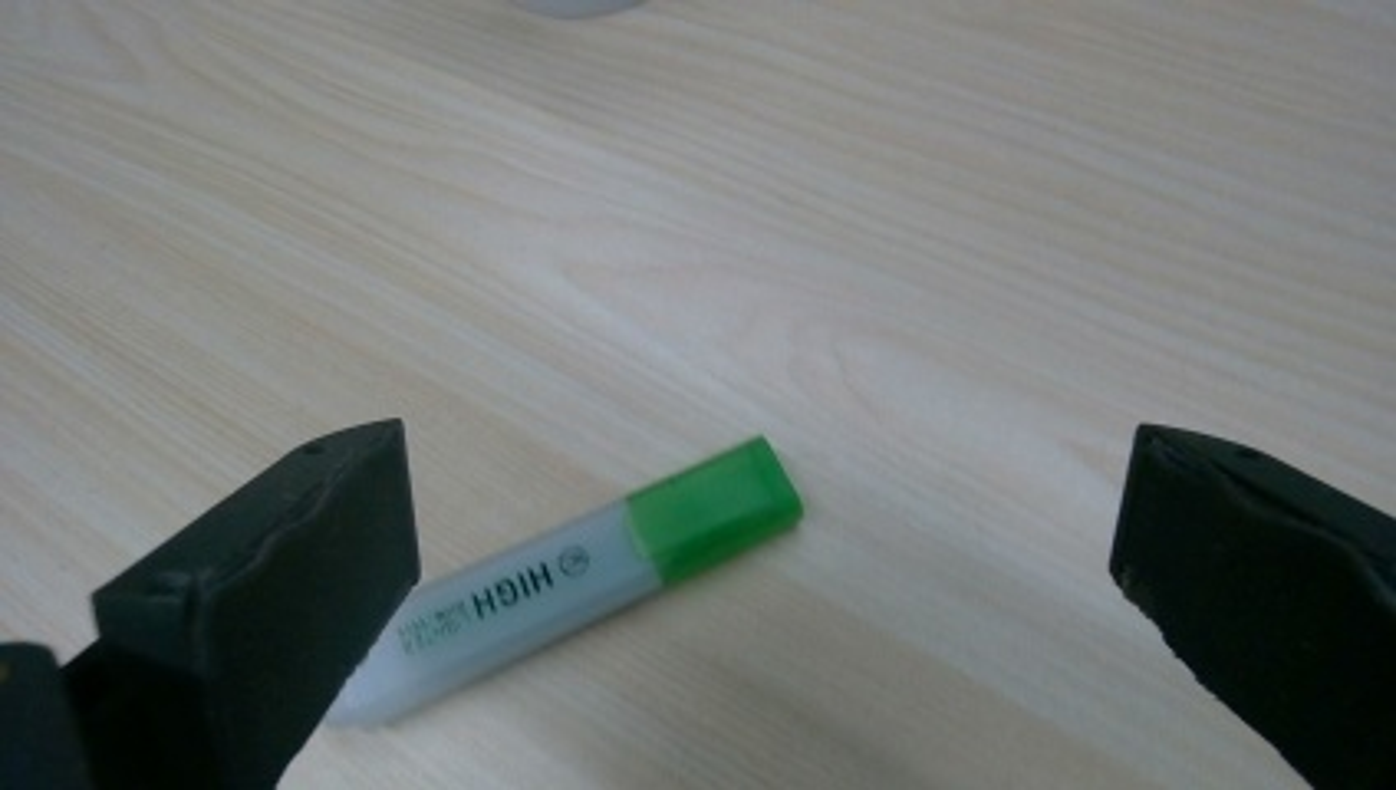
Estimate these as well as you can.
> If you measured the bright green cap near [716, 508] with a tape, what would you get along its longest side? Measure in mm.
Estimated 40 millimeters.
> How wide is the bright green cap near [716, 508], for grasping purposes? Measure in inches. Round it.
Roughly 1 inch.
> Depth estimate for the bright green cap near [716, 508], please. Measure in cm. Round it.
Maybe 18 centimeters.
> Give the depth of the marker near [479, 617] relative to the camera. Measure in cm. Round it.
The depth is 16 centimeters.
